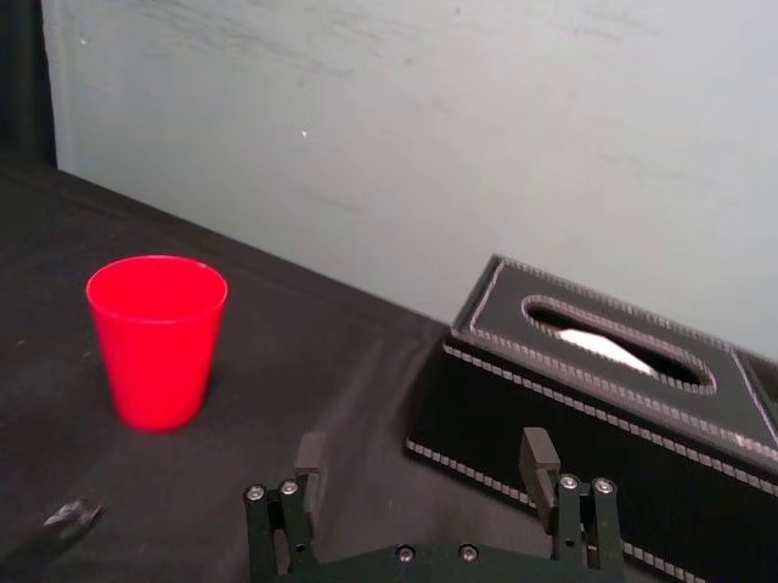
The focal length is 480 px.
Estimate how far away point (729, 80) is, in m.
0.527
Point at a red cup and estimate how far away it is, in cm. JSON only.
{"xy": [156, 341], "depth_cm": 22.1}
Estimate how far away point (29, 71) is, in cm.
74.0
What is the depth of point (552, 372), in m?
0.234
